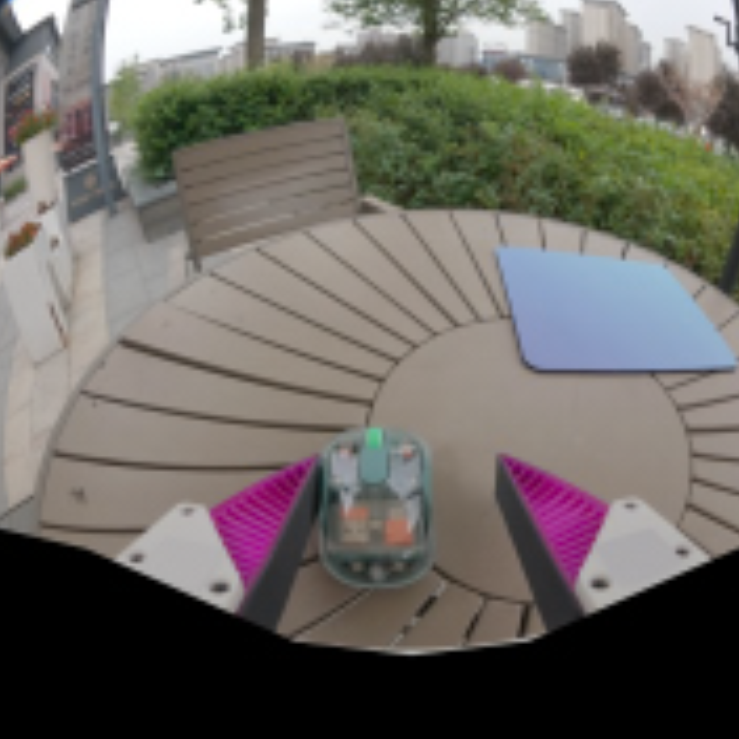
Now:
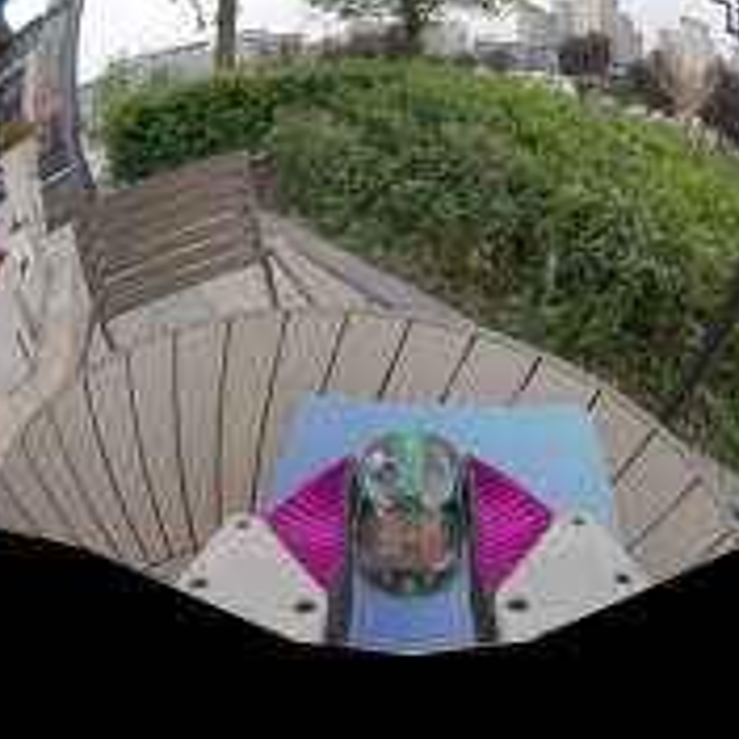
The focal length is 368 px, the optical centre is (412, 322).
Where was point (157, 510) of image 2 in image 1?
[399, 308]
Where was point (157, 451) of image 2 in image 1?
[381, 276]
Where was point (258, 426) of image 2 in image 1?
[467, 260]
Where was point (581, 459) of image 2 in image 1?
[671, 286]
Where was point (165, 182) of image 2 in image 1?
[270, 137]
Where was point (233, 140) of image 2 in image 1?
hidden
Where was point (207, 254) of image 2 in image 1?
[307, 203]
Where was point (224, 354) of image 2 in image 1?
[411, 229]
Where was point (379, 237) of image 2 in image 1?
hidden
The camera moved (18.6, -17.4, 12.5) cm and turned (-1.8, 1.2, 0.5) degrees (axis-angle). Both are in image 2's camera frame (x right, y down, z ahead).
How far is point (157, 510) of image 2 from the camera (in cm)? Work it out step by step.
Match in image 1: (399, 308)
Lens distortion: too large to triangulate
Depth ≈ 21.0 cm
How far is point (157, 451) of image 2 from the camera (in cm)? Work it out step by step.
Match in image 1: (381, 276)
Lens distortion: too large to triangulate
Depth ≈ 25.2 cm
